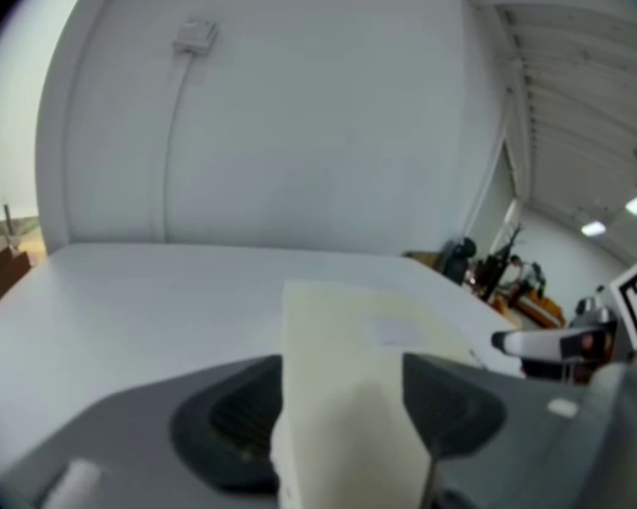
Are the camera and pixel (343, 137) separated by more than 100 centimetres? No
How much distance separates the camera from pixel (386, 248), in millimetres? About 869 millimetres from the camera.
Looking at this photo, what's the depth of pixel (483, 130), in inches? Depth: 33.1 inches.
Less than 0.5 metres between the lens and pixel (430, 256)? No
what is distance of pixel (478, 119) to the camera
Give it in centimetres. Depth: 76.5 centimetres.
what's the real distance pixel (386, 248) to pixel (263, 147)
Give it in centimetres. Somewhere around 68.8 centimetres.
